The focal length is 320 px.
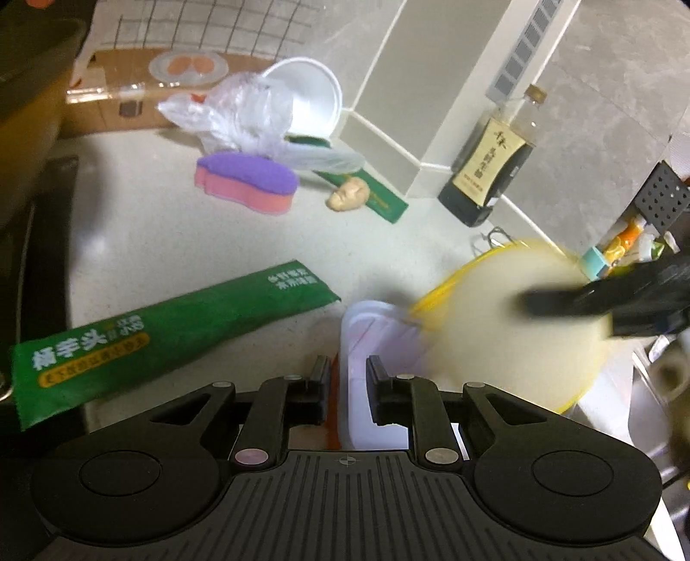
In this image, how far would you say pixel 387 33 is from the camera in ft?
1.416

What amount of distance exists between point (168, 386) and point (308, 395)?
116 mm

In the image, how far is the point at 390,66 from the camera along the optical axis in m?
0.454

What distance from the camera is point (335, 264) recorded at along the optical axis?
0.303 meters

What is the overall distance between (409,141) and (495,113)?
15.0 centimetres

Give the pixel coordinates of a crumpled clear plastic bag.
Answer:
(242, 112)

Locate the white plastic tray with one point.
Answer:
[367, 328]

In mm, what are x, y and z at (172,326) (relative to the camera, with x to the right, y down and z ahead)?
(-102, 24, 170)

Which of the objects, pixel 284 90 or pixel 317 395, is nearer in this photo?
pixel 317 395

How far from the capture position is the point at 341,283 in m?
0.288

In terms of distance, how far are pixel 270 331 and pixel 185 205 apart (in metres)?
0.160

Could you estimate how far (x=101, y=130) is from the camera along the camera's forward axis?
0.300 m

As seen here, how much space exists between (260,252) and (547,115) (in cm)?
54.2

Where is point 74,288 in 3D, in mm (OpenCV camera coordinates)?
(-196, 2, 172)

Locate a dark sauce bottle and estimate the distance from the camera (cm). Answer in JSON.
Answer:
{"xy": [492, 173], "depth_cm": 44.1}

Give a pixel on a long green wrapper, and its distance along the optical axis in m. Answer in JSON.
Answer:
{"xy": [173, 332], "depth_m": 0.168}

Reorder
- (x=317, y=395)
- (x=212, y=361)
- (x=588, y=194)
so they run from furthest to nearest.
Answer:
(x=588, y=194)
(x=212, y=361)
(x=317, y=395)

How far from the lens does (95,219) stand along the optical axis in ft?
0.721

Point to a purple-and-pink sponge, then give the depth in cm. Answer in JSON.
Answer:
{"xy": [248, 181], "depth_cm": 29.5}

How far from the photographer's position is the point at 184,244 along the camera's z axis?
246 mm

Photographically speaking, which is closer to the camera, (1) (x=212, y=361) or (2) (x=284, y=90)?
(1) (x=212, y=361)

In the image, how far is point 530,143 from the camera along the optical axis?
15.63 inches

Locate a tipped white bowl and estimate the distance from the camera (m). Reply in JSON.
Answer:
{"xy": [311, 99], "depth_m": 0.412}
